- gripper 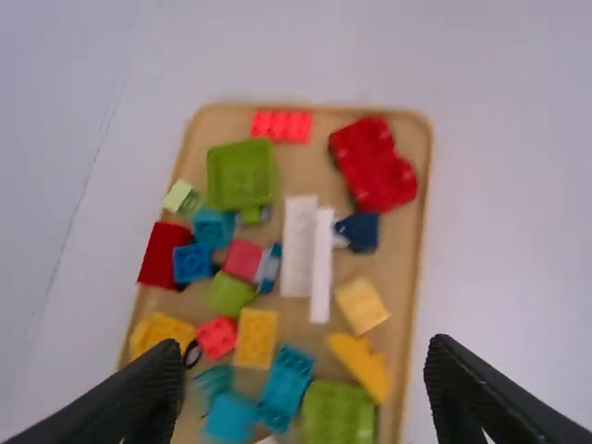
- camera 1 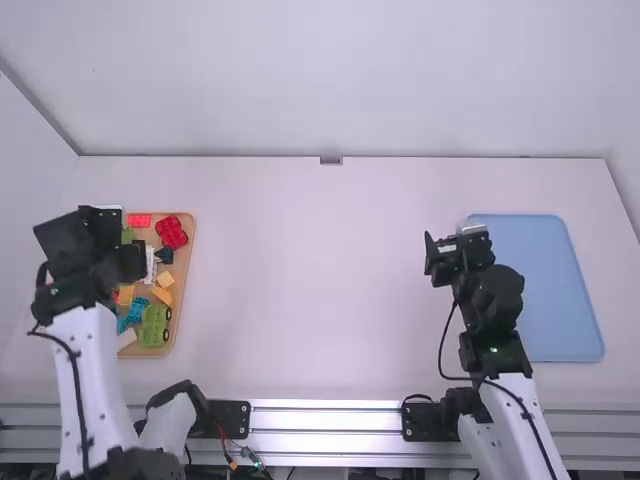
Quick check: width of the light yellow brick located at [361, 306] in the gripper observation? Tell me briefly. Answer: Looks like 3.6 cm.
